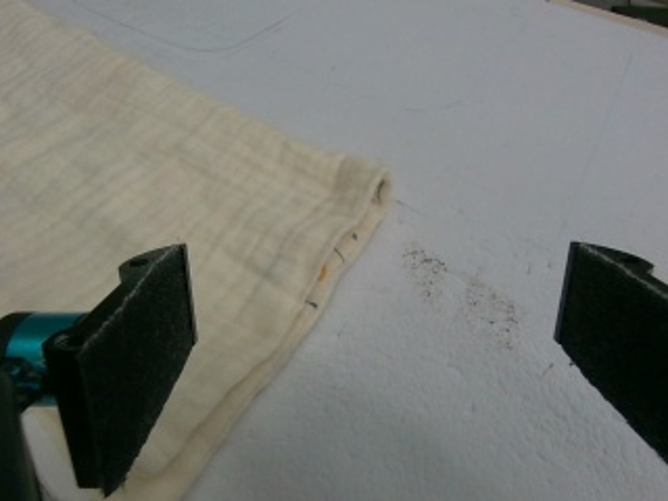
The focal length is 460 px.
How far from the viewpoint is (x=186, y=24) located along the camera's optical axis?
0.287 m

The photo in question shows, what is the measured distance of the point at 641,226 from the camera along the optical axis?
0.198 m

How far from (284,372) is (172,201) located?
9.0cm

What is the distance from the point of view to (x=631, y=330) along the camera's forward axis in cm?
7.8

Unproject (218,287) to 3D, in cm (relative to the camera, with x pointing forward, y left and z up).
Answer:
(16.3, 4.2, -1.3)

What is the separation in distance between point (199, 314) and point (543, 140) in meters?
0.188

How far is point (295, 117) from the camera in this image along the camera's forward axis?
0.757ft

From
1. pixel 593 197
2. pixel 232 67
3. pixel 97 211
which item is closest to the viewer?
pixel 97 211

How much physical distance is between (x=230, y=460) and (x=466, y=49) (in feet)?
0.894

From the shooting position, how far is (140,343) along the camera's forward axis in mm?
77

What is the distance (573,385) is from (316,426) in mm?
85

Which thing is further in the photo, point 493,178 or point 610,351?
point 493,178

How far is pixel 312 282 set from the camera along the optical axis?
166mm

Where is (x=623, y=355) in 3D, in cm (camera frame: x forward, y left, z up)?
(8.0, -5.1, -1.8)

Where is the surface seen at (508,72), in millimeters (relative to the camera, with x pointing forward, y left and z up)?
(274, -105, 108)

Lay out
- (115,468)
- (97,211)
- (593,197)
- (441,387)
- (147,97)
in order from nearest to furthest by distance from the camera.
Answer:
(115,468)
(441,387)
(97,211)
(593,197)
(147,97)

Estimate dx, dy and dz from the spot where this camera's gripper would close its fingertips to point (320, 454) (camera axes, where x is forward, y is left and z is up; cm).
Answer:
(1.7, 1.1, -5.2)

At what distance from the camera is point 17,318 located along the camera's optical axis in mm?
76

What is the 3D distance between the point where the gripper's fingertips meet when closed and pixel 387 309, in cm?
5.3

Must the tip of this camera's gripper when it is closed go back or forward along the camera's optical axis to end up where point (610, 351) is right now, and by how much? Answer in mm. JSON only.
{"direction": "back", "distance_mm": 30}

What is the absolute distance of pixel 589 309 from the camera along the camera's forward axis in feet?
0.289

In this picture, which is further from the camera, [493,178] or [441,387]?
[493,178]

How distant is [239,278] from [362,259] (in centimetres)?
4.7

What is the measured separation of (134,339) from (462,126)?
0.669 feet

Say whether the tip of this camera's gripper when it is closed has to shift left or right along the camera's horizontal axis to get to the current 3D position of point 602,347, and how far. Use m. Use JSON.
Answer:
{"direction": "right", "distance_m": 0.043}

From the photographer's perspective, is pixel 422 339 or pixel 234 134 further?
pixel 234 134

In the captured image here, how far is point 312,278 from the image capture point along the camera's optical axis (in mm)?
167
